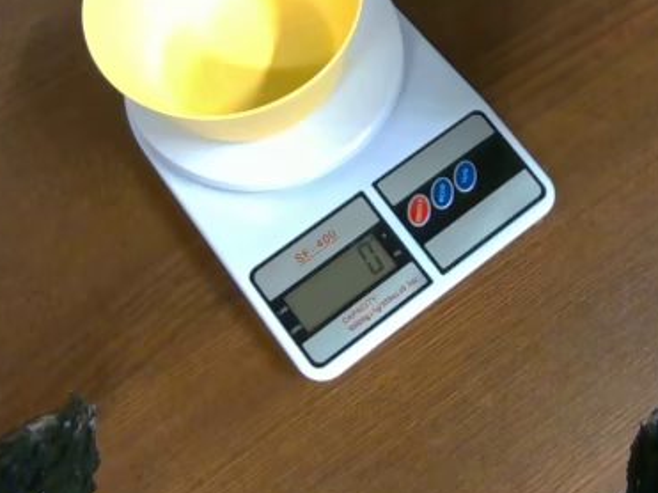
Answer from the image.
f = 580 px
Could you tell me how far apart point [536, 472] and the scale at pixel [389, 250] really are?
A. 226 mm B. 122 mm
B. 122 mm

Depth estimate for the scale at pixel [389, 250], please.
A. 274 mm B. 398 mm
A. 274 mm

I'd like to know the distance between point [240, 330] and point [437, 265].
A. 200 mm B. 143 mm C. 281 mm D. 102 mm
D. 102 mm

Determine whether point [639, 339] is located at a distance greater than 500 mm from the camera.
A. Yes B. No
B. No

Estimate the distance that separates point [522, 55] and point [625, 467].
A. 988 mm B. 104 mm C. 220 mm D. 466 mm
C. 220 mm

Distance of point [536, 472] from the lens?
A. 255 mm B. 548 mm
A. 255 mm

